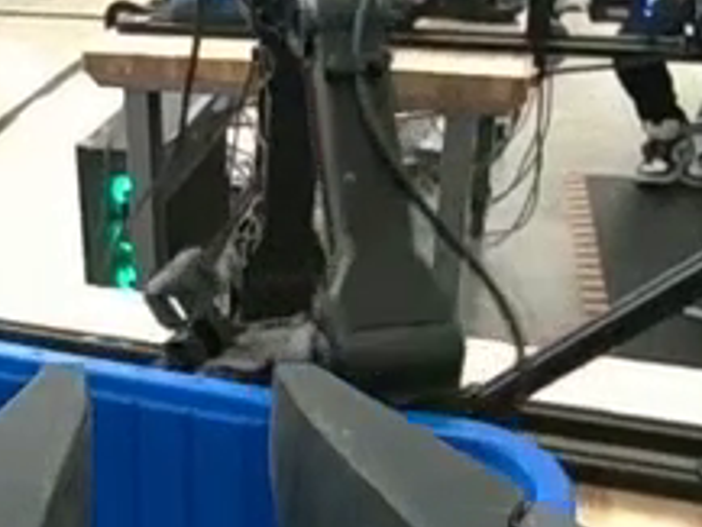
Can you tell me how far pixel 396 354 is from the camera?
1.857ft

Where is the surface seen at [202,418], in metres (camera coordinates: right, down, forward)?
(-0.076, 0.079, 0.535)

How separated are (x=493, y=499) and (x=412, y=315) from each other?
0.497m

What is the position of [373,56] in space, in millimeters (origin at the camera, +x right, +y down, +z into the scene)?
(12, -131, 682)

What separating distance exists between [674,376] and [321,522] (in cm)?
90.3

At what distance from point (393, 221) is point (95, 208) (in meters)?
1.744

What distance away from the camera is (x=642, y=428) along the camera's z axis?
0.881m

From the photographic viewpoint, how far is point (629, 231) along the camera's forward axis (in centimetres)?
336.4

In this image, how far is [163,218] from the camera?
2.091 m

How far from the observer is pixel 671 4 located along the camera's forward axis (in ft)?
8.666

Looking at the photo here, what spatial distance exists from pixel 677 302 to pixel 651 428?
15.3 cm

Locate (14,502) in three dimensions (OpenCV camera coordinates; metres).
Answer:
(-0.023, 0.017, 0.069)

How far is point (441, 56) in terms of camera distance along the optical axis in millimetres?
1931

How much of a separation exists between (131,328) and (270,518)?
0.439 meters

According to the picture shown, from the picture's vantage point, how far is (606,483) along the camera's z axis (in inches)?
33.27

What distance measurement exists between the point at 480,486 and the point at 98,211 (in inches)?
89.12

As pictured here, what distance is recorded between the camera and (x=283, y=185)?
704mm

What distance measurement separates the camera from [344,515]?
0.284ft
